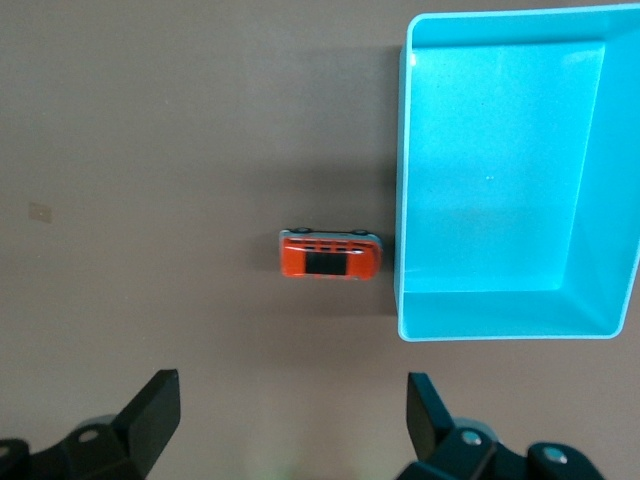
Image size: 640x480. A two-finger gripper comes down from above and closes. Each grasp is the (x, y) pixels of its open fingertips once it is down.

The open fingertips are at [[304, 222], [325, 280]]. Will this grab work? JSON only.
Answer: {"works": true}

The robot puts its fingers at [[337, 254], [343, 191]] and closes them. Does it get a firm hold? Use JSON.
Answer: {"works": false, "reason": "finger_hits_object"}

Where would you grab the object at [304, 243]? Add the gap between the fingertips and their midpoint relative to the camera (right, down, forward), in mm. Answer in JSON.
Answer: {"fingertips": [[322, 221], [341, 283]], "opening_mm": 84, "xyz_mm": [12, 14, 475]}

